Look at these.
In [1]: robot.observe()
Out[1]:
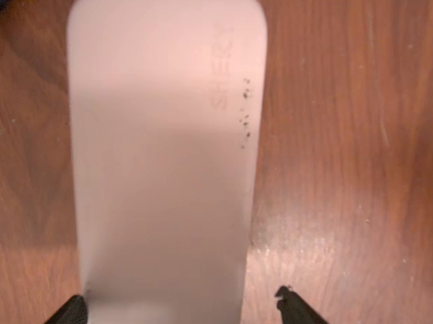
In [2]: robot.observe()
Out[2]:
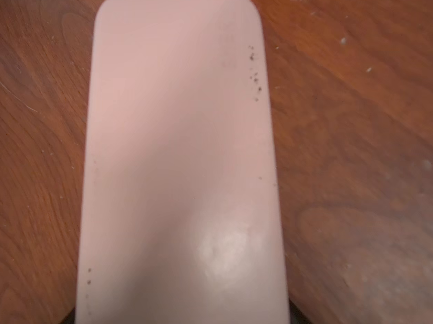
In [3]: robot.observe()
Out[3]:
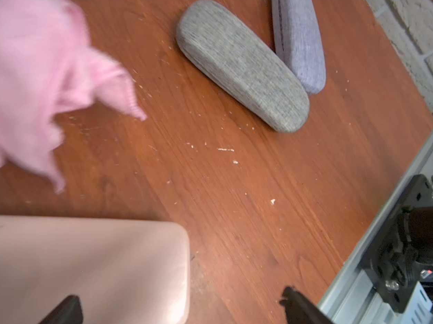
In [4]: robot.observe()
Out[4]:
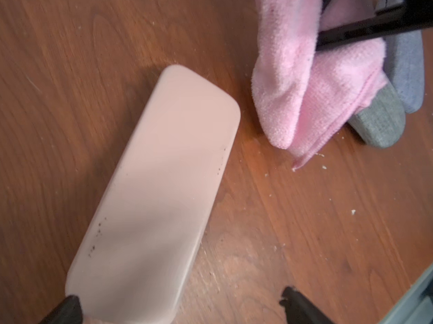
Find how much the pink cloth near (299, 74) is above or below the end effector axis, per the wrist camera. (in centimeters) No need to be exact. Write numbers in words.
Up seven centimetres

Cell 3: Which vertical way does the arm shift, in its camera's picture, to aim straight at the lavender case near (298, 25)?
Up

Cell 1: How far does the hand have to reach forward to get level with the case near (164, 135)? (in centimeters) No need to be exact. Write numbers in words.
Two centimetres

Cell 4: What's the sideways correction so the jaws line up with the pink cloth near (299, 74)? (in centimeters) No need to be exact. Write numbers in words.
Right seven centimetres

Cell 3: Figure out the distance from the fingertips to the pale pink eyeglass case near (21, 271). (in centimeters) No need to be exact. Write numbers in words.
Ten centimetres

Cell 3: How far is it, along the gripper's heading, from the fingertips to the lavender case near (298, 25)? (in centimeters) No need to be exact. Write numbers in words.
Twenty-four centimetres

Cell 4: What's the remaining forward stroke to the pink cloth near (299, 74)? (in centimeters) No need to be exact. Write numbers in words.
Ten centimetres

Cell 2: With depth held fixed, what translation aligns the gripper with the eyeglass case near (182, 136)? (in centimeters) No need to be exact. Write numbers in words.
Left zero centimetres, up six centimetres

